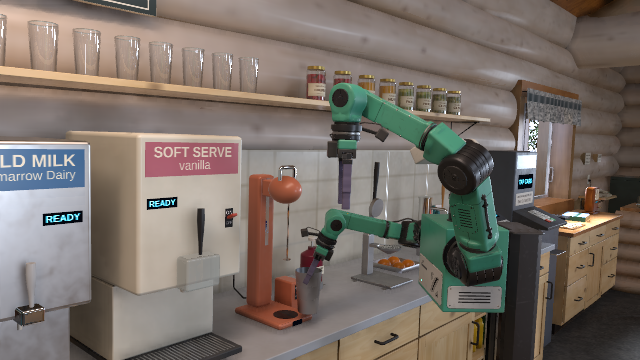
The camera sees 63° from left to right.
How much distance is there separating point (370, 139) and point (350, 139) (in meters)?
1.809

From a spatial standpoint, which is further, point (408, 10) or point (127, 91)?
point (408, 10)

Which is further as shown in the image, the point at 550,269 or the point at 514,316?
the point at 550,269

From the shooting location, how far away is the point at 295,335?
1.745 m

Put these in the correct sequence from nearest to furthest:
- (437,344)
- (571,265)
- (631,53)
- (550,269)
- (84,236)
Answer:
(84,236) < (437,344) < (550,269) < (571,265) < (631,53)

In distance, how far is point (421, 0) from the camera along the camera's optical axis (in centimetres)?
320.9

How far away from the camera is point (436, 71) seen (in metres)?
3.500

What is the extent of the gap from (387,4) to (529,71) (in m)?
2.166

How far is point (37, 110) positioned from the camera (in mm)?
1639

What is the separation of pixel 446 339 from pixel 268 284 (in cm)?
102.3

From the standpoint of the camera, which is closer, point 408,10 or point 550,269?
point 408,10

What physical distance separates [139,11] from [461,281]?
1.401 metres

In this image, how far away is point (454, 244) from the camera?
1.264 meters

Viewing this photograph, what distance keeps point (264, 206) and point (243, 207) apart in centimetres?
36.6

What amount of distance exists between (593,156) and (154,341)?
20.653ft

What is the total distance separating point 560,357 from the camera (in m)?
3.830

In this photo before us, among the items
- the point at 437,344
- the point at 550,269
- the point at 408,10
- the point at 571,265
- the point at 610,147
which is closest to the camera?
the point at 437,344

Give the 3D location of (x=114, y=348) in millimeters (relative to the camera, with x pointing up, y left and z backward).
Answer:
(-468, 571, -1445)

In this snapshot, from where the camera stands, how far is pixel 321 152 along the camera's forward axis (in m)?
2.588

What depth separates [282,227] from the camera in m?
2.428

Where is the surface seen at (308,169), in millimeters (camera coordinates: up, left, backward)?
(51, 56, -2528)

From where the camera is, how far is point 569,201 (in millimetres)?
5568

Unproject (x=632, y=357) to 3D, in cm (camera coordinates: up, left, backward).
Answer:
(-132.1, -232.5, -387.2)
